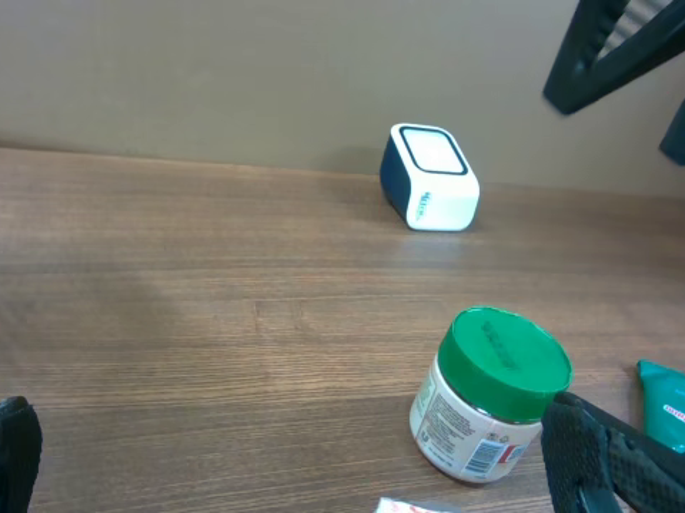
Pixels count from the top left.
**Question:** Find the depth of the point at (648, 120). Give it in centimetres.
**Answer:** Its depth is about 74cm.

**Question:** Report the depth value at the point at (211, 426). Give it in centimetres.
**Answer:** Depth: 27cm.

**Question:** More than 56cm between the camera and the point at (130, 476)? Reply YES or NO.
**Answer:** NO

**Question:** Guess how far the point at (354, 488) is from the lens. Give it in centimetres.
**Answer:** Maybe 26cm.

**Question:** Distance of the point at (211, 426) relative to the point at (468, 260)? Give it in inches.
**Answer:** roughly 13in

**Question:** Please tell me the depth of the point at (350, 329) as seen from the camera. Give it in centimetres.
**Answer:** It's about 37cm away.

